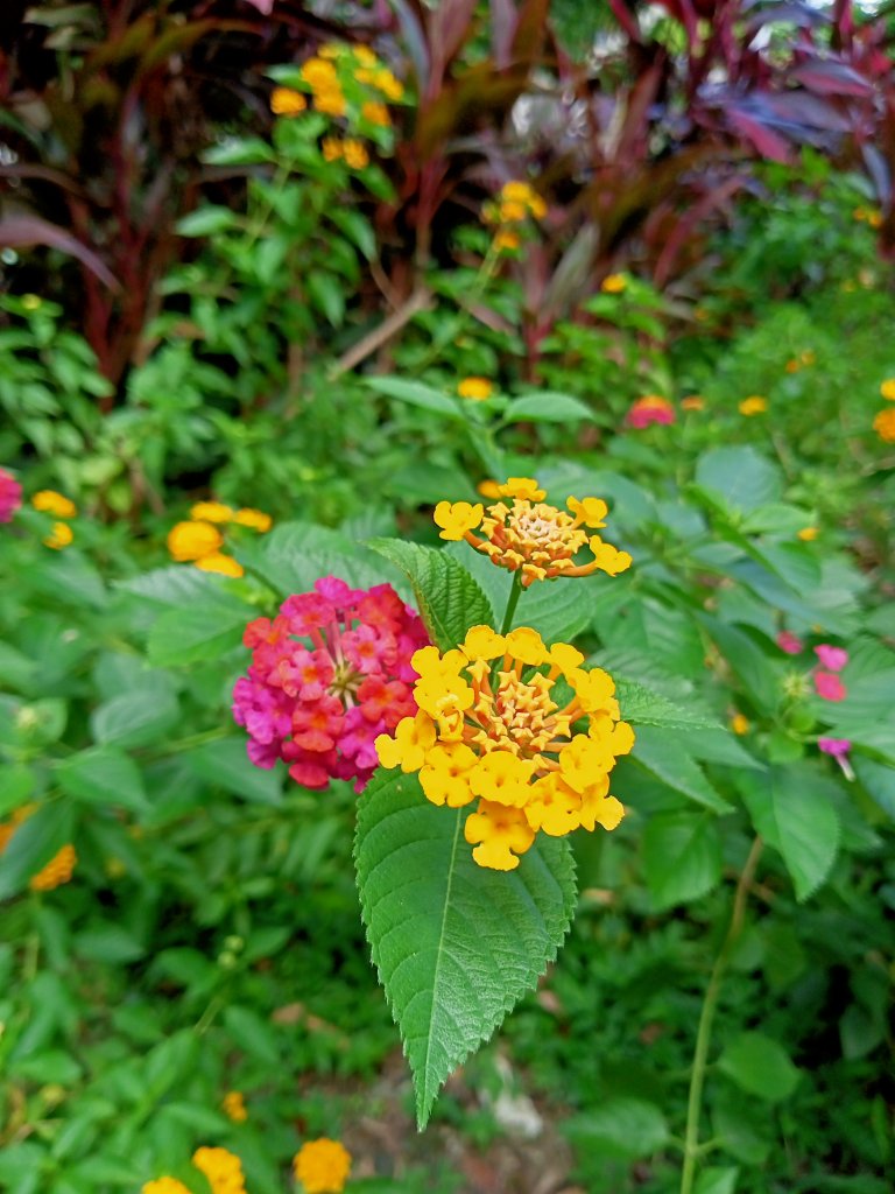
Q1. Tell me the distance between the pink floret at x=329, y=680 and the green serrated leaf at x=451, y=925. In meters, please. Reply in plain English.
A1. My estimate is 0.044 m.

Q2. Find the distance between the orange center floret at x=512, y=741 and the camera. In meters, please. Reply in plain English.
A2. Maybe 0.128 m.

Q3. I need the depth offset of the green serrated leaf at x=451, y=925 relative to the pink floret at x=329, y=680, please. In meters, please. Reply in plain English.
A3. Estimated -0.028 m.

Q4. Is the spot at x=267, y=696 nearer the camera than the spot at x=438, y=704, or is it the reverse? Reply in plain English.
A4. The spot at x=438, y=704.

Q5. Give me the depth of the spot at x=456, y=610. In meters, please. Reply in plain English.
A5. Approximately 0.145 m.

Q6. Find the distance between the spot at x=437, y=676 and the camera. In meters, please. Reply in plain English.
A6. Somewhere near 0.128 m.

